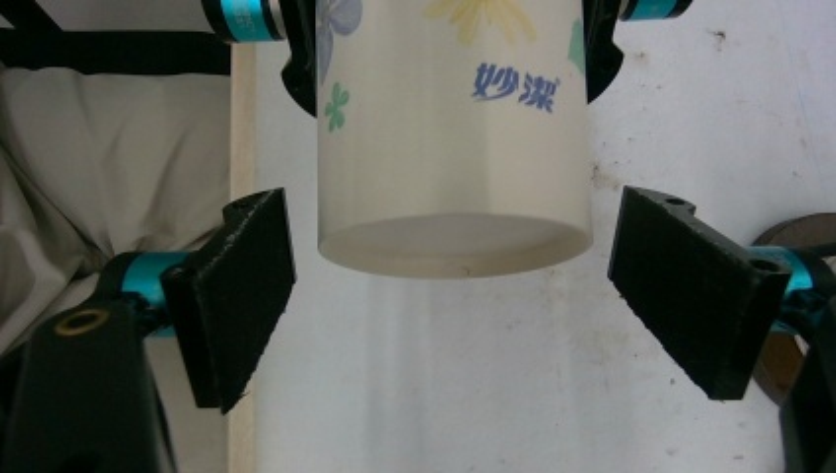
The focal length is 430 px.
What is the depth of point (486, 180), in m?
0.07
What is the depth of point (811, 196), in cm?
22.8
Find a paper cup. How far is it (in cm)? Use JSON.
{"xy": [456, 170], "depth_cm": 7.4}
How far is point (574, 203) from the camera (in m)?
0.08
